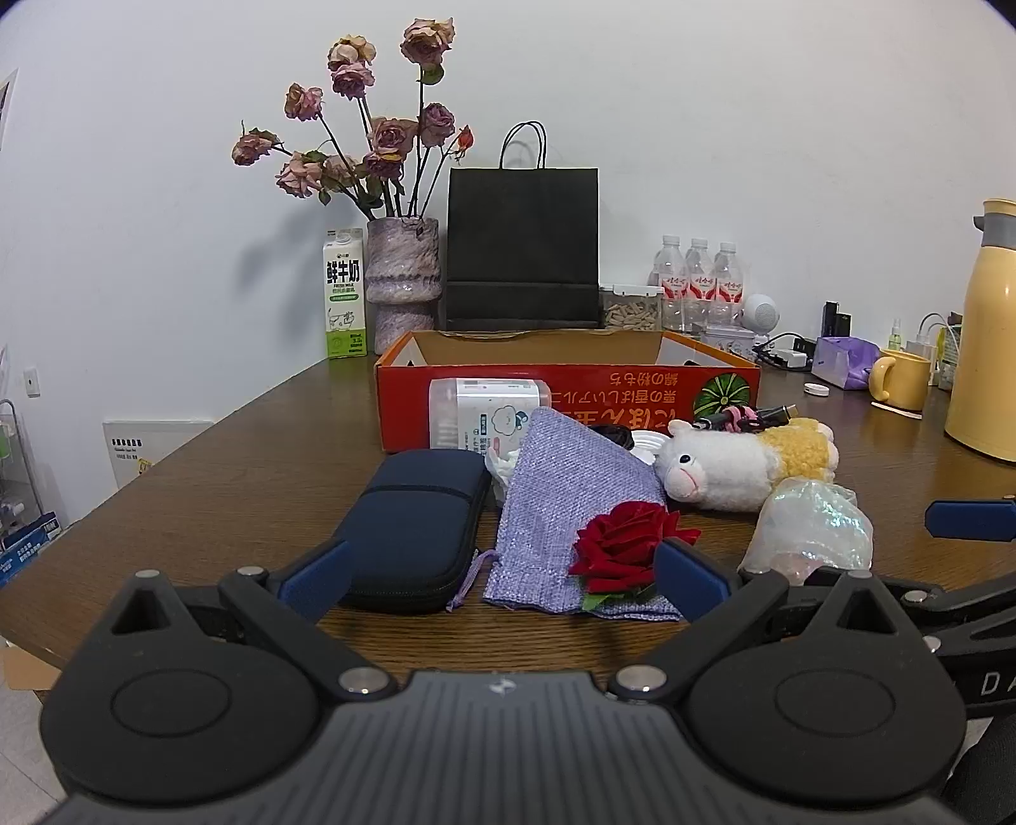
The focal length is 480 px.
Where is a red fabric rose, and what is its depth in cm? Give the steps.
Pixel: (626, 546)
Edge pixels: (584, 587), (666, 508)
Size in pixels = sqrt((666 - 584)^2 + (587 - 508)^2) = 114 px
Real size: about 4.9 cm
Distance = focal length * real size / size in pixels = 480 * 4.9 / 114 = 20.6 cm
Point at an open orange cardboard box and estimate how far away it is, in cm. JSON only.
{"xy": [572, 381], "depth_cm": 36.6}
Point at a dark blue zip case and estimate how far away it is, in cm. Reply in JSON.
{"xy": [413, 527], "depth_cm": 22.3}
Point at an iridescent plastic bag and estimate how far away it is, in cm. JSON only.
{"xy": [813, 527], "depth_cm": 16.6}
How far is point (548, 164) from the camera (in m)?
0.804
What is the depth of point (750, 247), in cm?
84.1
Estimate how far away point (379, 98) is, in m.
0.757
